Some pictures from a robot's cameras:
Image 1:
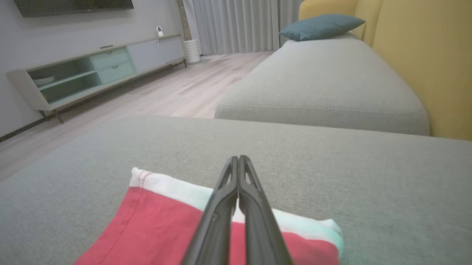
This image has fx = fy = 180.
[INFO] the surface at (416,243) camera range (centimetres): 13.0
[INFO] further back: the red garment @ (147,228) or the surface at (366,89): surface at (366,89)
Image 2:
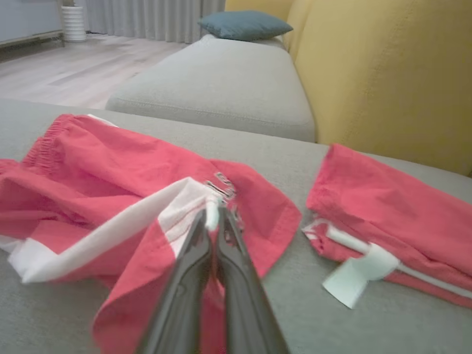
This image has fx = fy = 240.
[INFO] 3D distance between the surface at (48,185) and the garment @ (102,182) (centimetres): 4.5
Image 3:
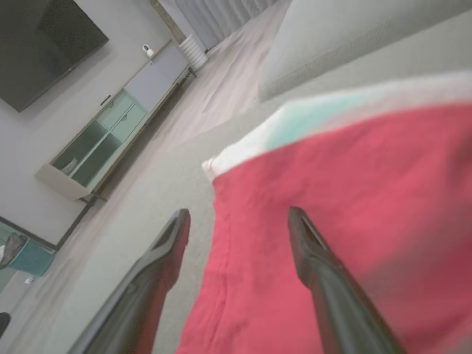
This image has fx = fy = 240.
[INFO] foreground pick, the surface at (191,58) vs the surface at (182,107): surface at (182,107)
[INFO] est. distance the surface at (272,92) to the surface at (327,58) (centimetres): 12.9
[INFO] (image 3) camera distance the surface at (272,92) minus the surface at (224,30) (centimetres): -316.1
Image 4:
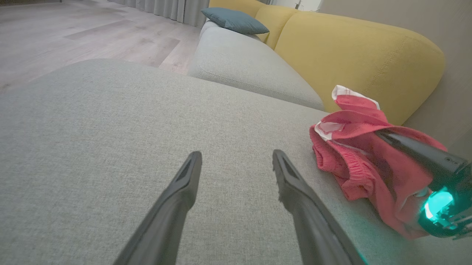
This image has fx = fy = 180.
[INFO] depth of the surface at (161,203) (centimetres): 7.0
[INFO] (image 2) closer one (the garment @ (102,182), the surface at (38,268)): surface at (38,268)
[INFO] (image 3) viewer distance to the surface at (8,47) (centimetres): 190.9
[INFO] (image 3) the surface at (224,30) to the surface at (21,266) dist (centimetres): 374.7
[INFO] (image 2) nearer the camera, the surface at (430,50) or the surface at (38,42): surface at (430,50)
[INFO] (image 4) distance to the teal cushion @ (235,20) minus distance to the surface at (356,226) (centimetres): 129.2
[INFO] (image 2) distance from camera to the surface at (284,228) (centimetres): 21.7
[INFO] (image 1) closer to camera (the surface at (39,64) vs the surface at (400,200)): surface at (400,200)
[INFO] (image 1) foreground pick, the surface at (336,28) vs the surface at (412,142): surface at (412,142)
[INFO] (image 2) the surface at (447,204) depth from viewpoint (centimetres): 25.3
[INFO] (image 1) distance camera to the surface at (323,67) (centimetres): 61.8
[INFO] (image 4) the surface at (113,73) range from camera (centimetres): 33.6
